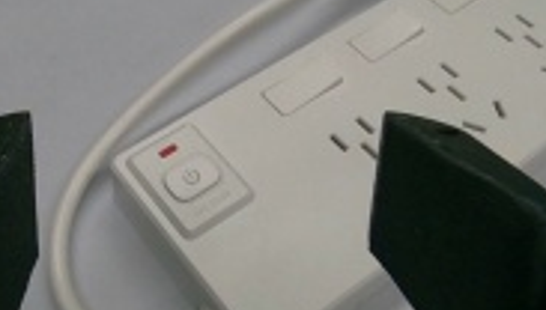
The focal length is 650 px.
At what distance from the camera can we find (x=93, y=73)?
0.901ft

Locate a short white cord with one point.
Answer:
(144, 108)

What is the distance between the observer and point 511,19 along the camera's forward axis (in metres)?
0.276

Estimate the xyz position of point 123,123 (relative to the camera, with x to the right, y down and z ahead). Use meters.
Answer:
(-0.058, -0.012, 0.243)

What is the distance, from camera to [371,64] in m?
0.257

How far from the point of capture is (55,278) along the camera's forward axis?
214 mm

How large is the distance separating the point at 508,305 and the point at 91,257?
0.564 feet

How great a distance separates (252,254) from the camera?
0.209 metres

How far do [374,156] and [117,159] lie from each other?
90mm

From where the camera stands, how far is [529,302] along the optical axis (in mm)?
84

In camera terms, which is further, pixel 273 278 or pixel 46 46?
pixel 46 46

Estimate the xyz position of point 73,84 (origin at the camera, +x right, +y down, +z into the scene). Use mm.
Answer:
(-87, -30, 270)

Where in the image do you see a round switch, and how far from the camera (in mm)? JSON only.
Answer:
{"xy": [192, 183], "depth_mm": 219}

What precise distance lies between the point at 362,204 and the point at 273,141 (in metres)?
0.038

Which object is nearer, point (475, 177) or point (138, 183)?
point (475, 177)

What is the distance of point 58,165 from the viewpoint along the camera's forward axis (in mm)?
247

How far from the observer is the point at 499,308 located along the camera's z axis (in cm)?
8.8

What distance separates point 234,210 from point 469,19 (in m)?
0.129

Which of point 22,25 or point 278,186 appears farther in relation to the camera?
point 22,25

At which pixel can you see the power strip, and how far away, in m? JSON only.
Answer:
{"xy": [347, 93], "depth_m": 0.248}
